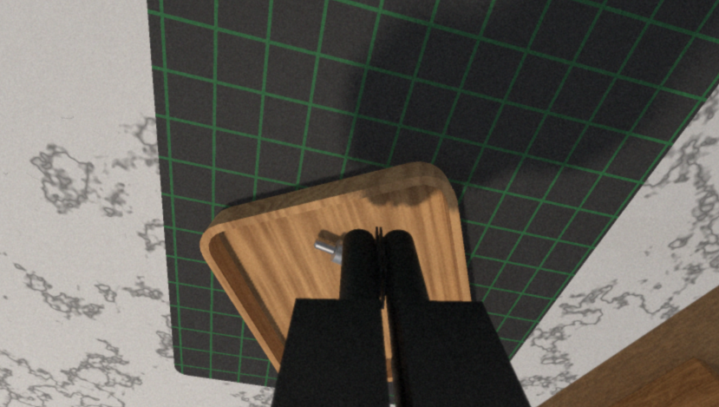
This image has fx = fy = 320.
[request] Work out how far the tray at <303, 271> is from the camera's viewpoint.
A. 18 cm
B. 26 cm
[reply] A. 18 cm
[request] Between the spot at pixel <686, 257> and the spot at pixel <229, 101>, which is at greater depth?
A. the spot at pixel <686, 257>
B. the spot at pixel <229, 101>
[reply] A. the spot at pixel <686, 257>
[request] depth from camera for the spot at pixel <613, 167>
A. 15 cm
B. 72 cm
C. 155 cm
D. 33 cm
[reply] A. 15 cm
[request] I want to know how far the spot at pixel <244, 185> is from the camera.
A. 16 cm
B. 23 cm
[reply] A. 16 cm
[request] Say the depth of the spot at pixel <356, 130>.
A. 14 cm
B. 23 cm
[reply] A. 14 cm
